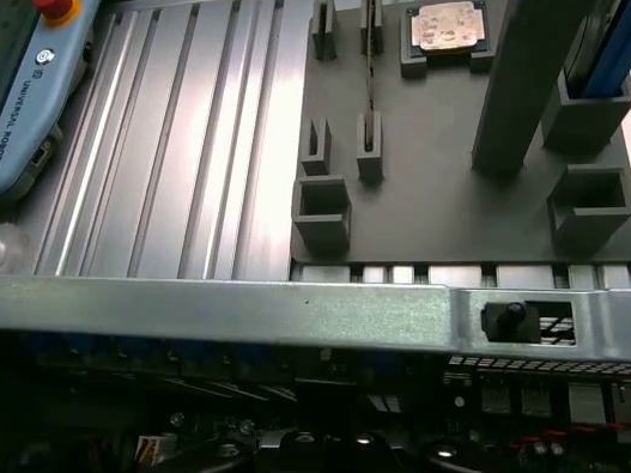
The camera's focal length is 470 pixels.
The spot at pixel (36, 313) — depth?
Estimated at 14 cm.
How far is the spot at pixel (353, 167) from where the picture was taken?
Roughly 34 cm.
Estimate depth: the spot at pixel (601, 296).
Looks like 11 cm.
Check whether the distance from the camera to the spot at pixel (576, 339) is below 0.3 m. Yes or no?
Yes.
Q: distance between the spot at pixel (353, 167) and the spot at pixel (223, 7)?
Close to 23 cm.
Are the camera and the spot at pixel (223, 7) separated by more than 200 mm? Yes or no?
Yes.
